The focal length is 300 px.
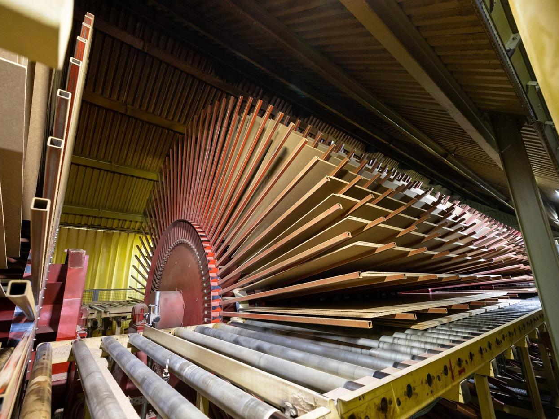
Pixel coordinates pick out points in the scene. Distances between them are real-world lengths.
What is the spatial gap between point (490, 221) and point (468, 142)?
4.20ft

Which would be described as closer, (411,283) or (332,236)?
(332,236)

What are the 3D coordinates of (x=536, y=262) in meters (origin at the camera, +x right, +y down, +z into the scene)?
(2.43, 0.51, 2.95)

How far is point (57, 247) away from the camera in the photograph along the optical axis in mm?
5438

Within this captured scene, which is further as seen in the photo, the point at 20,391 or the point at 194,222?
the point at 194,222

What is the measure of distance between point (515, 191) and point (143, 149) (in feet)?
16.7

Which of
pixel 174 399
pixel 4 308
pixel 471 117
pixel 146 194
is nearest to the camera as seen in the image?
pixel 174 399

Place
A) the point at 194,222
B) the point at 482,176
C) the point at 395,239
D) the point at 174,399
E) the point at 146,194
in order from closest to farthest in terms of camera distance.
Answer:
the point at 174,399, the point at 395,239, the point at 194,222, the point at 146,194, the point at 482,176

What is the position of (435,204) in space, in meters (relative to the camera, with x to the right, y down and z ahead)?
(1.21, -0.04, 2.39)

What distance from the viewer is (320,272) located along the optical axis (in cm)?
173

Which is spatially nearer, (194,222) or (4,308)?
(4,308)

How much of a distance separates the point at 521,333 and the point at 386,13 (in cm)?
271

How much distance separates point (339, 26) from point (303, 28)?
0.41 m

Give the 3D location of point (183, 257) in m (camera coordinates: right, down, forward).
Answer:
(-0.83, 0.42, 2.55)

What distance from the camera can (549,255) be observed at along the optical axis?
2.90 m

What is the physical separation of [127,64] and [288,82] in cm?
222

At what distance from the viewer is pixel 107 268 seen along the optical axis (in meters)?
5.92

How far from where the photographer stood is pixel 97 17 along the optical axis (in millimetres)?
3461

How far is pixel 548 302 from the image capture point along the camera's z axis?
284cm

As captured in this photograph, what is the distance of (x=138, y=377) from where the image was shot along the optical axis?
103 cm

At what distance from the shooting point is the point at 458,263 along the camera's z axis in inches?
119

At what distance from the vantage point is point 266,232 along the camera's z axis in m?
1.83

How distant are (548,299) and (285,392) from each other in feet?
10.4
